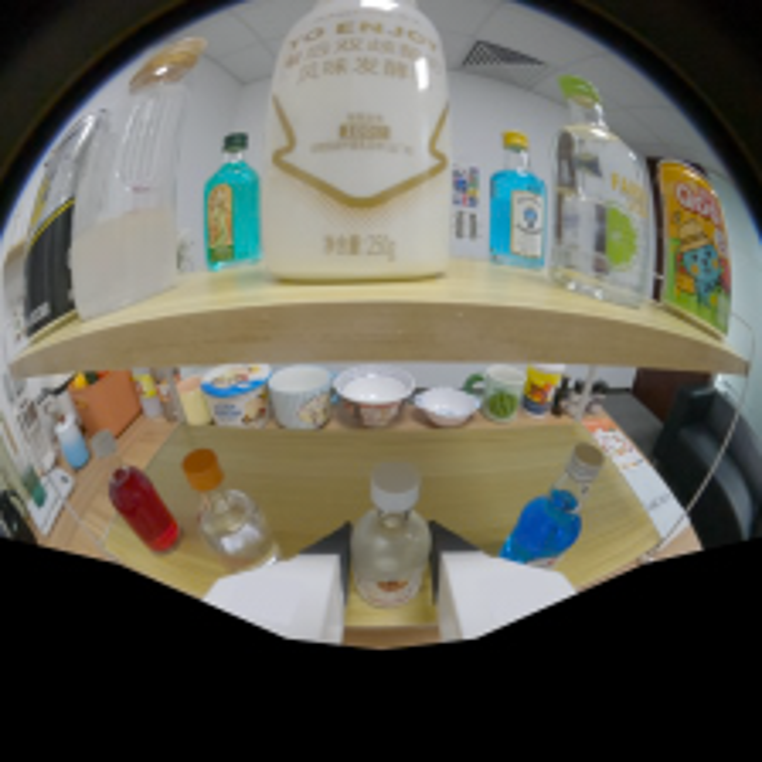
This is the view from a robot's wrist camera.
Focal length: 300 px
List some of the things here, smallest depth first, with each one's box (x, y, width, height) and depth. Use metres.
clear bottle with orange cap: [184, 449, 95, 119], 0.118 m
blue liquid bottle: [500, 446, 106, 122], 0.122 m
blue liquid bottle: [490, 133, 58, 136], 0.134 m
blue liquid bottle: [204, 133, 58, 139], 0.146 m
clear plastic bottle: [153, 367, 31, 55], 0.270 m
white mug: [269, 364, 64, 65], 0.500 m
white bowl: [333, 364, 82, 65], 0.578 m
white bowl: [415, 388, 65, 37], 0.600 m

